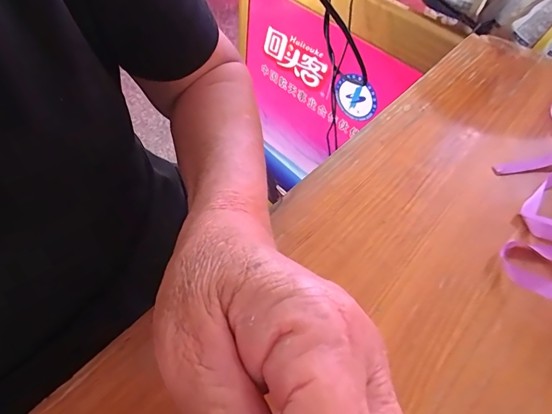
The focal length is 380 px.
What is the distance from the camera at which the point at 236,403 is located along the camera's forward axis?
0.101 meters

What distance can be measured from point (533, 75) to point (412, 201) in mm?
254

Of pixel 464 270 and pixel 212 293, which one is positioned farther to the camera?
pixel 464 270

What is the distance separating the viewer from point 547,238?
0.272 m

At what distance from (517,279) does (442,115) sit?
193mm

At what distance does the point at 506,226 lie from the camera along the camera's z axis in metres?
0.283

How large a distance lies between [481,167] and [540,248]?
7.8 cm

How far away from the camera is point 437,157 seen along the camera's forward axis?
32.2cm

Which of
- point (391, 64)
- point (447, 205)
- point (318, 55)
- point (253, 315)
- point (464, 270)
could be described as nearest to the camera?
point (253, 315)

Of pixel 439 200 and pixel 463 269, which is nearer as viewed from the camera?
pixel 463 269

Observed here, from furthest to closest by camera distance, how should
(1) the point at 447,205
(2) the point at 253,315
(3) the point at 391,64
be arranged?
1. (3) the point at 391,64
2. (1) the point at 447,205
3. (2) the point at 253,315

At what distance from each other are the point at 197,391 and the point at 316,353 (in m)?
0.034

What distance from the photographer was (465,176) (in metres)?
0.311

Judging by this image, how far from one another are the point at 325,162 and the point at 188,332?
21.9 centimetres

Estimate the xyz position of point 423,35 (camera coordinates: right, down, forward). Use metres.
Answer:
(0.207, -0.243, 0.520)

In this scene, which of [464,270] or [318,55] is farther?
[318,55]

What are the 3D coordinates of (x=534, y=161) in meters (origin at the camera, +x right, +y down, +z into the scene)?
(0.215, -0.039, 0.319)

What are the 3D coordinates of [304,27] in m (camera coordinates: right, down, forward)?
(0.052, -0.338, 0.686)

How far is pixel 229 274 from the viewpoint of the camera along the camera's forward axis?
4.48 inches

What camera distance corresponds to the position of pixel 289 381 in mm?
94

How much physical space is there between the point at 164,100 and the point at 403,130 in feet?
0.704

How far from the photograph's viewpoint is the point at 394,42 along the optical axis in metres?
0.559

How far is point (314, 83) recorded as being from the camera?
2.416 ft
